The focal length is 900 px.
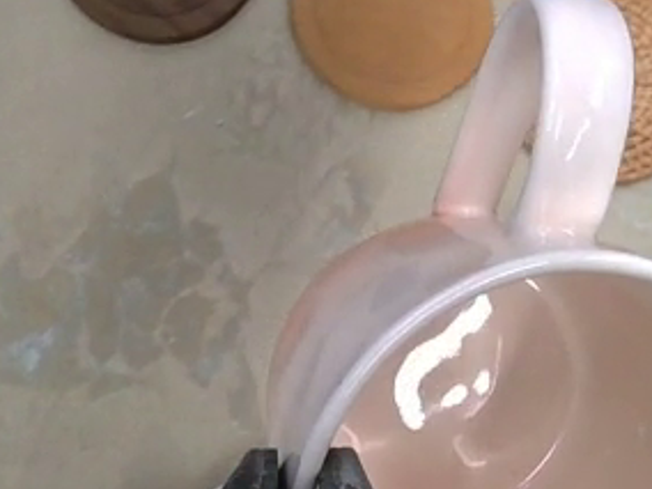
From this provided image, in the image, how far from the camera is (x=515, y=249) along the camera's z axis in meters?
0.140

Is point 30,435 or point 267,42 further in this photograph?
point 267,42

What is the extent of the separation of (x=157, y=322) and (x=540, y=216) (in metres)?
0.256

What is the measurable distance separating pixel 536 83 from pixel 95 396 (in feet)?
0.865

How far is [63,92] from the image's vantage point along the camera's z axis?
38.9 centimetres

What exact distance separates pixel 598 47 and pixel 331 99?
0.877 feet

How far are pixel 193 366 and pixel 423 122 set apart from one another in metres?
0.146

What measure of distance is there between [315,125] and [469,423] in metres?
0.219

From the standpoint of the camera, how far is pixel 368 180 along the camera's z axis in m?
0.393

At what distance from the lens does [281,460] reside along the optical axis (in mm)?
138

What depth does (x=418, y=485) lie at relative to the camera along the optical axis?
0.201 metres

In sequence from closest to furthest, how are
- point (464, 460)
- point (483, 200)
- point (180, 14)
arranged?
point (483, 200) → point (464, 460) → point (180, 14)

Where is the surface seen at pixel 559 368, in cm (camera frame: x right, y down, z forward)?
(5.2, 2.7, 19.4)

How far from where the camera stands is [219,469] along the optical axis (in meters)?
0.362

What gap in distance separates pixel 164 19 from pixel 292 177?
0.087 meters

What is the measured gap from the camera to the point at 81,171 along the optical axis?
0.383 metres

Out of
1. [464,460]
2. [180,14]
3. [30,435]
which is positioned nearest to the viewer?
[464,460]

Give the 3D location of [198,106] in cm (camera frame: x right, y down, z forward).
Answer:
(-5.4, -5.9, 39.3)

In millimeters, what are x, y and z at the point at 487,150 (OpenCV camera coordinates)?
(31, -18, 172)

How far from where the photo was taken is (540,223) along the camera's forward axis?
14.2cm

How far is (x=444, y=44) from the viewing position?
40.3 cm

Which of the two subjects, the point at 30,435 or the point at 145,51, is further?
the point at 145,51

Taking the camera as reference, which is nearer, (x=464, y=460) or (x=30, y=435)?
(x=464, y=460)
